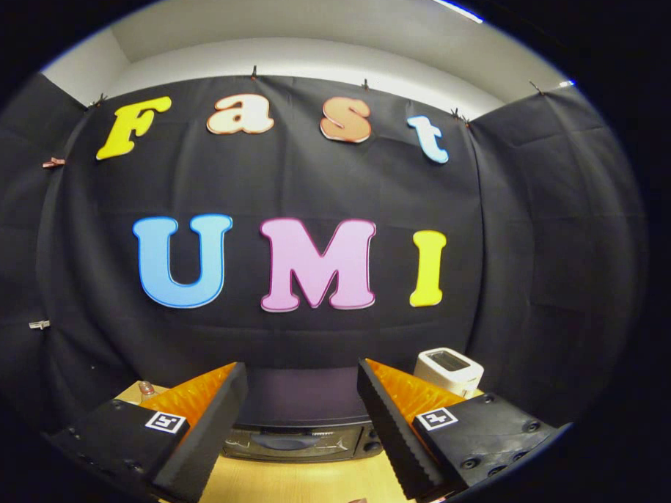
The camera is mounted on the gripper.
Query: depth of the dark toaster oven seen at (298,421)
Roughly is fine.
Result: Close to 30 cm.
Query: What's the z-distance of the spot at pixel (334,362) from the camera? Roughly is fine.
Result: Close to 73 cm.
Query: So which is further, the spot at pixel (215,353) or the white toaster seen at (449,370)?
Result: It would be the spot at pixel (215,353).
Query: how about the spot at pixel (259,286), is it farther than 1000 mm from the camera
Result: No.
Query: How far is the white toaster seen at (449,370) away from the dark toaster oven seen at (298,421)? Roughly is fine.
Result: Best guess: 44 cm.
